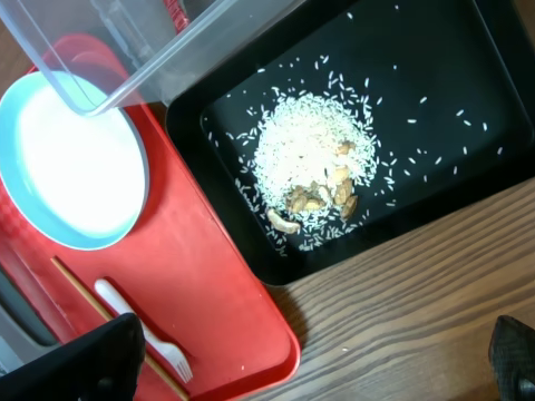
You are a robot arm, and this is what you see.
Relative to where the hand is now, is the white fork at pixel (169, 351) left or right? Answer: left
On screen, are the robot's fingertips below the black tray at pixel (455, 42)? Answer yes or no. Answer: Yes.
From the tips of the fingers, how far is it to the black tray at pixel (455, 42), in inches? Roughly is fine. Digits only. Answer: 10
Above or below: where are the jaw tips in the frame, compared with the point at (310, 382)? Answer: Above.
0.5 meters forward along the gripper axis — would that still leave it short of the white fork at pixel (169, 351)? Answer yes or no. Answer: No.
